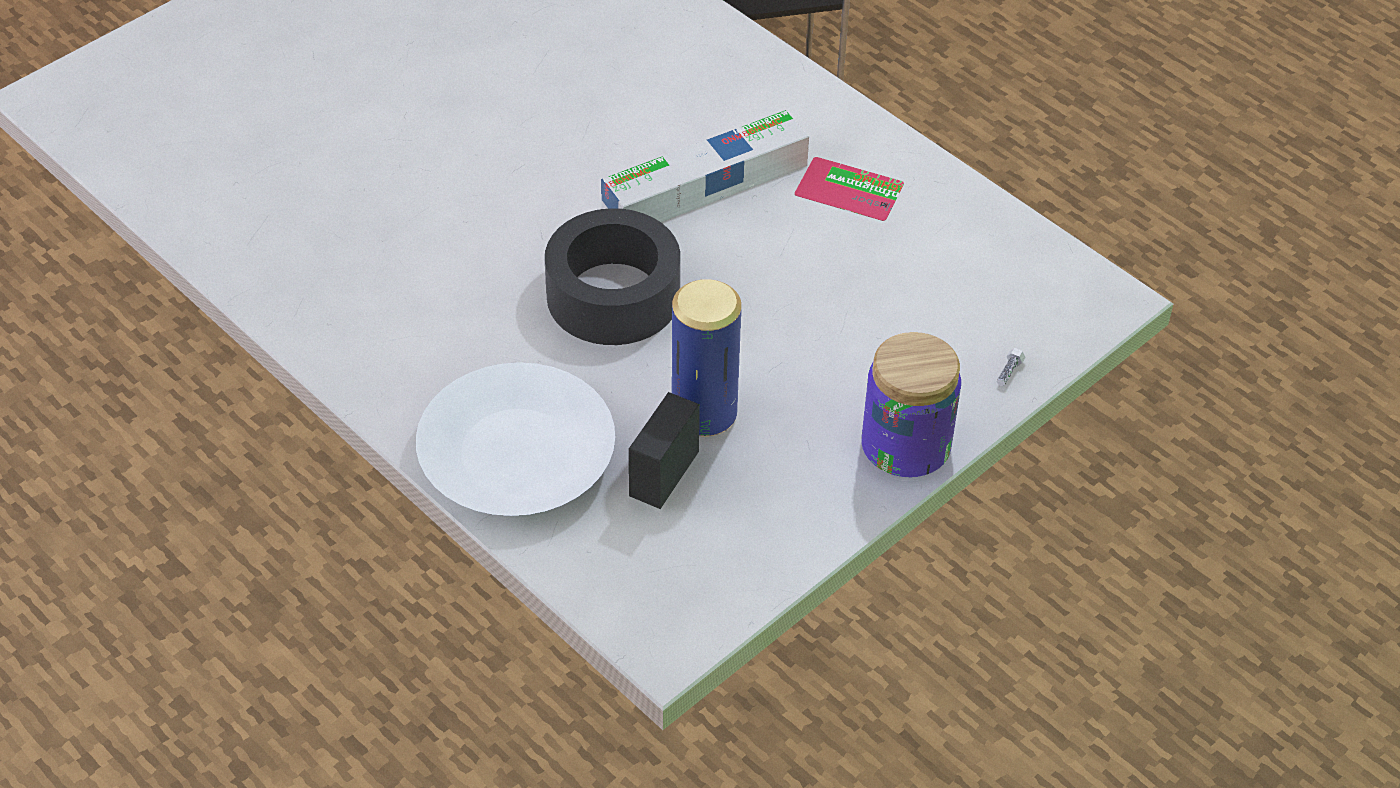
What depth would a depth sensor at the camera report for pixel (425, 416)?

roughly 1.76 meters

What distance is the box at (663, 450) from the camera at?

roughly 1.69 meters

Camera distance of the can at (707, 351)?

roughly 1.69 meters

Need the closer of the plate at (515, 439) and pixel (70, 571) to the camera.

the plate at (515, 439)

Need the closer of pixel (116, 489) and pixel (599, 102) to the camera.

pixel (599, 102)

